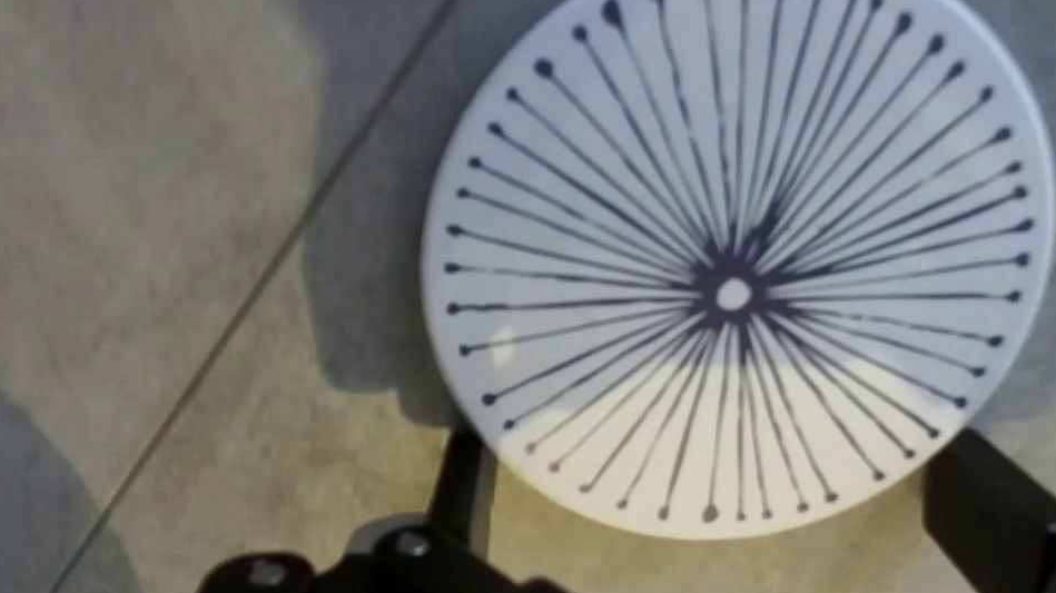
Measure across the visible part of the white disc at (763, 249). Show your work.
Actual size: about 10.0 cm
Endpoints: (422, 249), (1053, 249)
Size in the image = 1053 - 422 = 631 px
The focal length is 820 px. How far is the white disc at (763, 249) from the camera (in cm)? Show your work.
Distance = focal length * actual size / size in the image = 820 * 10.0 / 631 = 13.0 cm
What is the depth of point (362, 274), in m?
0.141
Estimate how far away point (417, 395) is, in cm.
15.2
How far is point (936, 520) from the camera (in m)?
0.157
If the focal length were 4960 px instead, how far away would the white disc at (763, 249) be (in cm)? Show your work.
Distance = focal length * actual size / size in the image = 4960 * 10.0 / 631 = 78.6 cm
